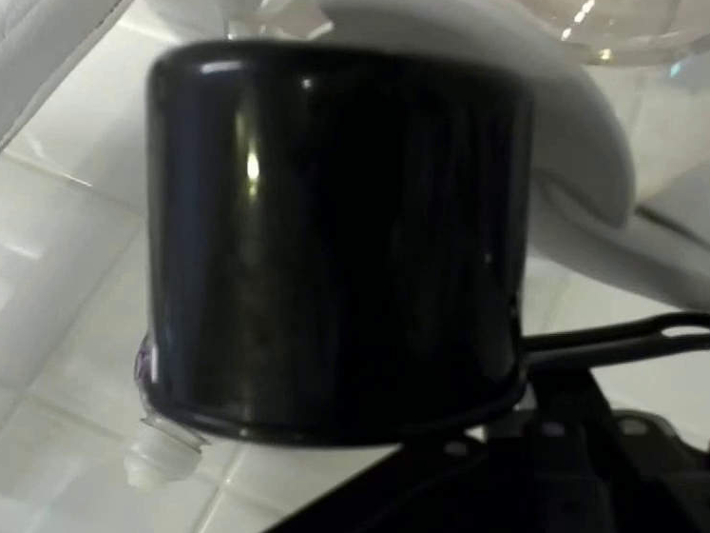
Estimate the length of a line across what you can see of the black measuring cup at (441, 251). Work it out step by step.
True span: about 6.2 cm
Edge pixels: (436, 433), (448, 61)
Span in pixels = sqrt((448 - 436)^2 + (433 - 61)^2) = 372 px
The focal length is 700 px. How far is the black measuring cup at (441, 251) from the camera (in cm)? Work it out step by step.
Distance = focal length * true span / span in pixels = 700 * 6.2 / 372 = 11.7 cm
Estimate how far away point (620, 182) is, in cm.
15.4
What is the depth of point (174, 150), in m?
0.114
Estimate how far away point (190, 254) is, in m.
0.115
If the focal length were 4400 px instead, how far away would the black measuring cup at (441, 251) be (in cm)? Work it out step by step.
Distance = focal length * true span / span in pixels = 4400 * 6.2 / 372 = 73.3 cm
